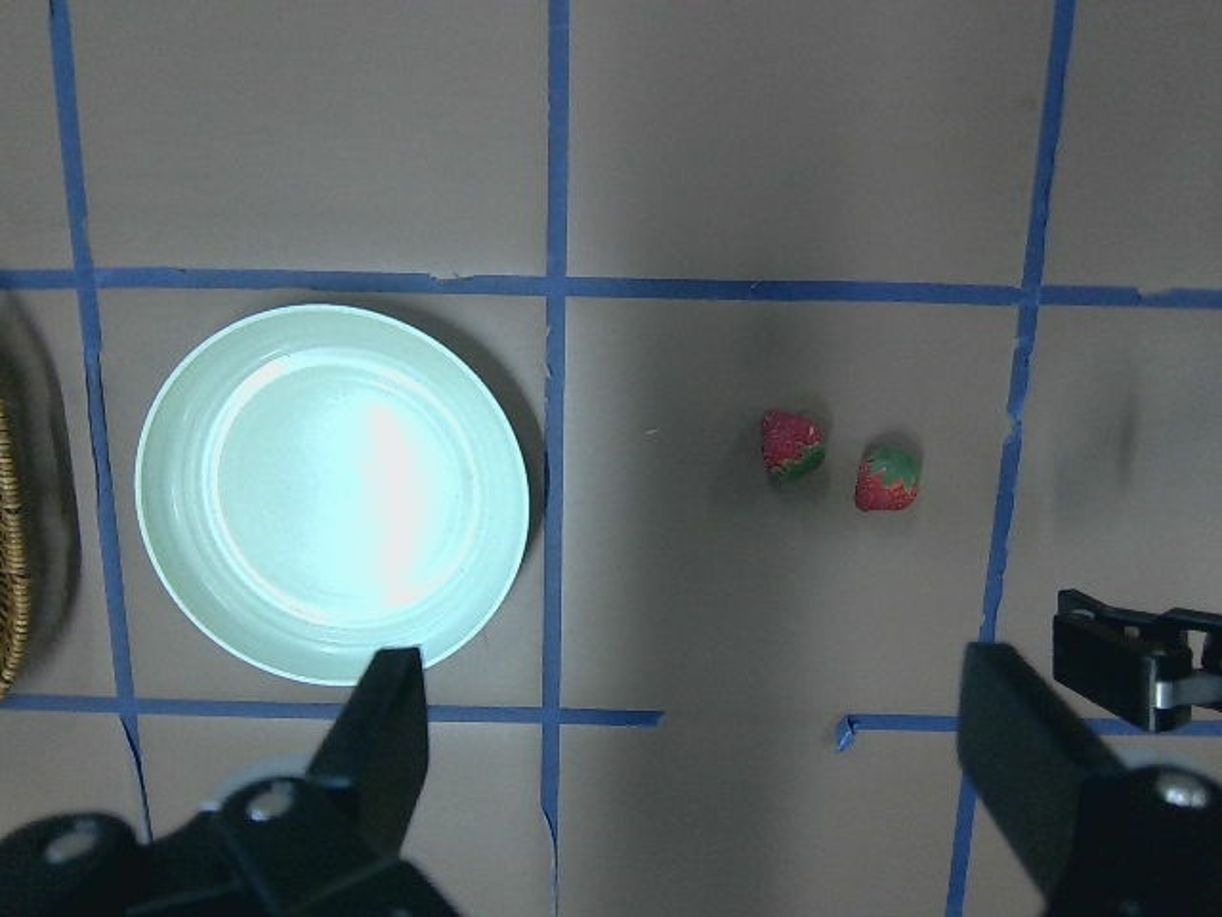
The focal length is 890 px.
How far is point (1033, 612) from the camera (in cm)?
48.4
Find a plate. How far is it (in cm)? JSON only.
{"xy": [333, 497], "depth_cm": 46.8}
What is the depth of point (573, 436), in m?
0.46
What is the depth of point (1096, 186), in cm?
43.6
